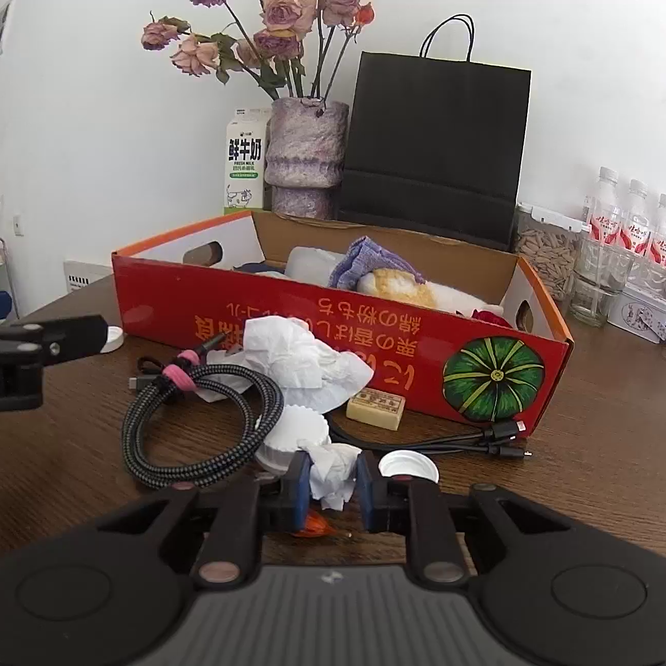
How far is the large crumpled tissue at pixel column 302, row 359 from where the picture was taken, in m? The large crumpled tissue at pixel column 302, row 359 sits 0.209 meters from the camera.
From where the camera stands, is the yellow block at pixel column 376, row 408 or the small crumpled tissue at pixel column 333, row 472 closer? Of the yellow block at pixel column 376, row 408 and the small crumpled tissue at pixel column 333, row 472, nearest the camera position is the small crumpled tissue.
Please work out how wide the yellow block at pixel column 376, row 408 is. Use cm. The estimated width of the yellow block at pixel column 376, row 408 is 2.2 centimeters.
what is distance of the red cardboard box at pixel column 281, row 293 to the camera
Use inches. Seen from the camera, the red cardboard box at pixel column 281, row 293 lies at a depth of 8.6 inches.
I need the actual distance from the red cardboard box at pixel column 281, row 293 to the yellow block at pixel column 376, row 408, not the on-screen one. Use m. Measured in 3D, the distance from the red cardboard box at pixel column 281, row 293 to the yellow block at pixel column 376, row 408 is 0.087 meters.
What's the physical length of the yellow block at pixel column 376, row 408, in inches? The real-world length of the yellow block at pixel column 376, row 408 comes to approximately 1.3 inches.
